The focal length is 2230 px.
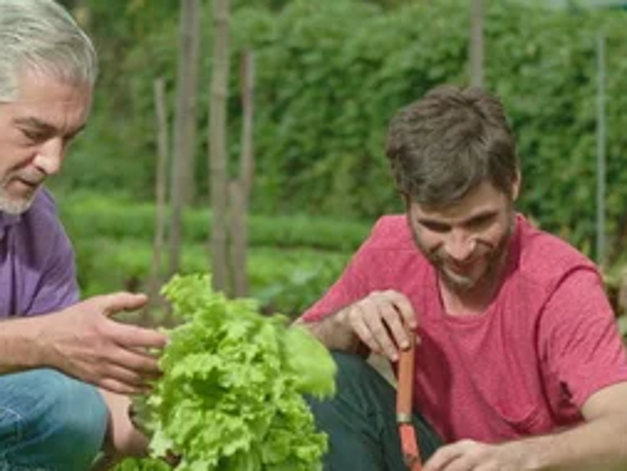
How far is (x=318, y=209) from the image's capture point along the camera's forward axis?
2757 cm

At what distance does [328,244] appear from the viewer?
25147 millimetres

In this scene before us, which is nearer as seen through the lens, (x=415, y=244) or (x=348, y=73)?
(x=415, y=244)

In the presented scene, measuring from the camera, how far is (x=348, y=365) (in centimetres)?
579

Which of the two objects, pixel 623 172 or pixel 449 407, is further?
pixel 623 172

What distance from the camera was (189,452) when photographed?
5013 millimetres

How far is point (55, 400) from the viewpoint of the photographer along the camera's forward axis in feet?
17.4

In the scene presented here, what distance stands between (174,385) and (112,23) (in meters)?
29.8

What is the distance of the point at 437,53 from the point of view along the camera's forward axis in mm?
24375

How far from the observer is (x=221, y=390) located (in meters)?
5.04

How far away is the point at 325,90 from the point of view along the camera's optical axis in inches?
1056

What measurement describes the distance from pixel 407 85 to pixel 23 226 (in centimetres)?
1963

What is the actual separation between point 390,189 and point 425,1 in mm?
2398

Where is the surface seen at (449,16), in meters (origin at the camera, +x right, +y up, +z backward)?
(1.52, 2.45, -24.96)

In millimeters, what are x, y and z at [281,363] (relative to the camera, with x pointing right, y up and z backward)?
(-74, -295, -5147)

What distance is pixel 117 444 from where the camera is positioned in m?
5.58

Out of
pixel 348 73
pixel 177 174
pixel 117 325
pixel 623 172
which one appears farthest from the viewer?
pixel 348 73

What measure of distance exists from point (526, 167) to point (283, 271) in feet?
15.3

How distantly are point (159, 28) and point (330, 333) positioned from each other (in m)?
28.2

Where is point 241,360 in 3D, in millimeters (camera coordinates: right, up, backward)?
(-162, -283, -5035)

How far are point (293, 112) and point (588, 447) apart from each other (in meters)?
22.3

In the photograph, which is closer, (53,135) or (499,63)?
(53,135)

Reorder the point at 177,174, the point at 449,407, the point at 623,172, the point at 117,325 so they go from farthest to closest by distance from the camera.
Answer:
the point at 623,172 > the point at 177,174 > the point at 449,407 > the point at 117,325
